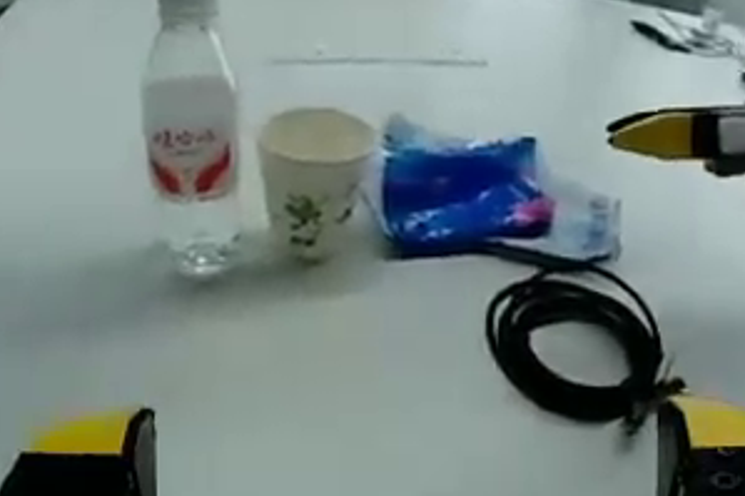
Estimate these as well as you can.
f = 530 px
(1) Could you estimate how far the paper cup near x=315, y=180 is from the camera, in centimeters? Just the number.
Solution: 30.0
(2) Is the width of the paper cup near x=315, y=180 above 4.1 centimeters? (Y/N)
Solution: Y
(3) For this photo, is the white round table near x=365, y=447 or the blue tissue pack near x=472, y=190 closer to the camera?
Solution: white round table
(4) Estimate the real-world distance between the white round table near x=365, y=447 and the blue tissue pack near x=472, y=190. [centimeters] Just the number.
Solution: 21.2
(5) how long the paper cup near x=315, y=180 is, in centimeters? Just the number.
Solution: 10.0
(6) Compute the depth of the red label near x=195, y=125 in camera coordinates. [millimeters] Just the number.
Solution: 255
